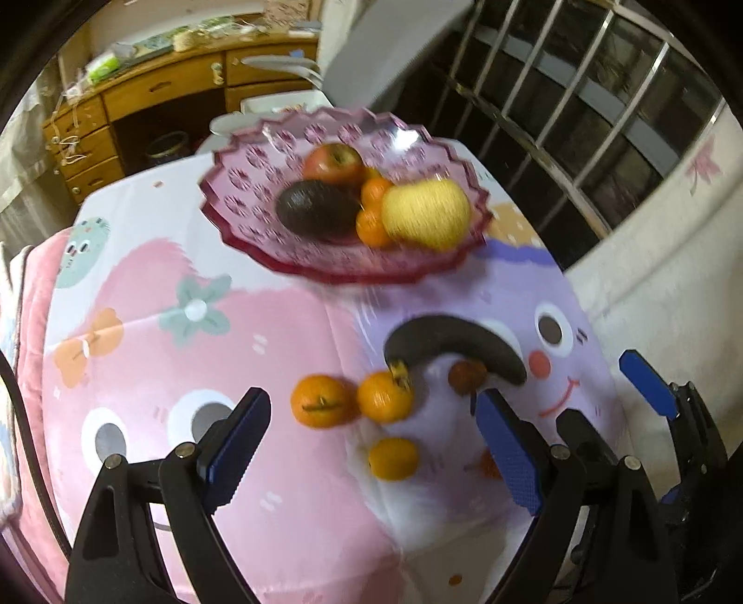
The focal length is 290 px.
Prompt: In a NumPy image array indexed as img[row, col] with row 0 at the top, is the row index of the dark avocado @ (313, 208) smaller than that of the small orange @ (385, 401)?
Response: yes

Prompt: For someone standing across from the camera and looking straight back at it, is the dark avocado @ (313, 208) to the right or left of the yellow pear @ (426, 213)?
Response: right

